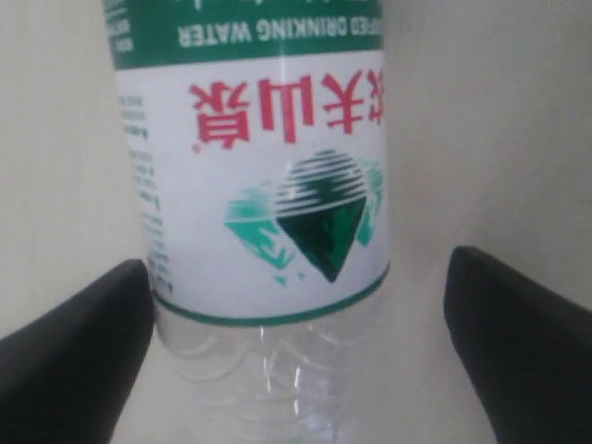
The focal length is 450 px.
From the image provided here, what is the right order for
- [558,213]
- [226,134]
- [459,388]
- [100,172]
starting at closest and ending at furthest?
1. [226,134]
2. [558,213]
3. [459,388]
4. [100,172]

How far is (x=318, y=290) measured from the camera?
0.091m

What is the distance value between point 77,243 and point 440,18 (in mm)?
193

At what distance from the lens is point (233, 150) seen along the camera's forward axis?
83 millimetres

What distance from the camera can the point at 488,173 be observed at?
12.8 centimetres

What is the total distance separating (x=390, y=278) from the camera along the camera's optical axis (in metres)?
0.150

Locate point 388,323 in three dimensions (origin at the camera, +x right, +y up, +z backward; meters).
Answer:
(0.032, -0.041, -0.154)

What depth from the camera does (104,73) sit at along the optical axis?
191mm

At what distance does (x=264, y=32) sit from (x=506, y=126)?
0.255 ft

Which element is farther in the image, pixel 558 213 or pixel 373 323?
pixel 373 323

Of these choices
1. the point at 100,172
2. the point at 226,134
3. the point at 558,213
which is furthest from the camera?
the point at 100,172

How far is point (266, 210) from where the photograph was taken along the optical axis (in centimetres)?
8.5

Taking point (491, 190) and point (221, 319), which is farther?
point (491, 190)

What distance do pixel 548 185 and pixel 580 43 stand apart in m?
0.036

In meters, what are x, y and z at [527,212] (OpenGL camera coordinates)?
(0.064, -0.003, -0.126)

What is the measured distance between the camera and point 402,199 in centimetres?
14.2

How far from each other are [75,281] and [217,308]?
17.3 centimetres

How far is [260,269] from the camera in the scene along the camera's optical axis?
0.289 ft

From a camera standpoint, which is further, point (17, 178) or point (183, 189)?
point (17, 178)

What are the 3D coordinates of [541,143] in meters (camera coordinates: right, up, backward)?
(0.065, 0.015, -0.120)

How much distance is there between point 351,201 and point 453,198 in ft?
0.188

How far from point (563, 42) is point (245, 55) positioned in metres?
0.084

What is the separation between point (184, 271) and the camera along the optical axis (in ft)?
0.309
